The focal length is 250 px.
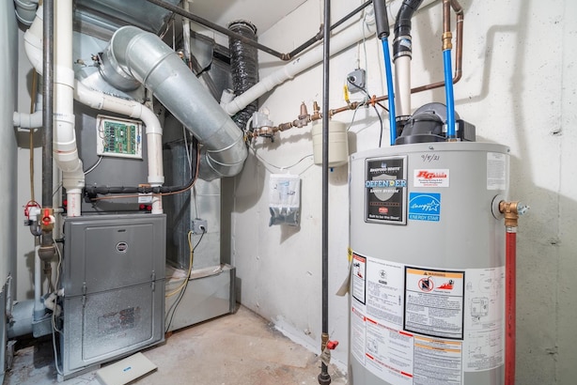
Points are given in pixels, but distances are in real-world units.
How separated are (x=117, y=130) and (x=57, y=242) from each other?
0.85m

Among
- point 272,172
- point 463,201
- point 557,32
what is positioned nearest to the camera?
point 463,201

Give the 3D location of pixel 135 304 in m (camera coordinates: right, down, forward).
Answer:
(-1.00, 0.74, 1.62)

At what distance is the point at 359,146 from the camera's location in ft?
4.94

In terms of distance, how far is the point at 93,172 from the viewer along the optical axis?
5.76 ft

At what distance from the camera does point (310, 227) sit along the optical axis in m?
1.79

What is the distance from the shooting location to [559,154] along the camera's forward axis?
2.98 feet

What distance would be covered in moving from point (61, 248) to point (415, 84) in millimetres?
2325

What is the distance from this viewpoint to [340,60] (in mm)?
1600

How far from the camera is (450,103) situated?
76 cm

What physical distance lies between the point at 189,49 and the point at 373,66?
4.76 ft

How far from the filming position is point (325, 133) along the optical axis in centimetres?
109

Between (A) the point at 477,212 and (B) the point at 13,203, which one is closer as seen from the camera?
(A) the point at 477,212

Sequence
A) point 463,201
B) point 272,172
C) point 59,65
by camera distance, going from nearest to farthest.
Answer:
point 463,201, point 59,65, point 272,172

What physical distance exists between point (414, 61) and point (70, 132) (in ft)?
6.23

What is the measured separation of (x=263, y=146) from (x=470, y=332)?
6.12 ft

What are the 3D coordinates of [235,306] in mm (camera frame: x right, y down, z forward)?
(-497, 1064, 2315)

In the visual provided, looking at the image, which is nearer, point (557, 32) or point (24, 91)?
point (557, 32)

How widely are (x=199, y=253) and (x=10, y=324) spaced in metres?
1.16

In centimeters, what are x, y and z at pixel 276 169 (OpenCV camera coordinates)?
(-10, -19, 208)

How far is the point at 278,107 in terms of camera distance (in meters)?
2.07

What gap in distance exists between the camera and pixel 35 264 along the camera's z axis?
1673 mm

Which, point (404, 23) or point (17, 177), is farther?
point (17, 177)
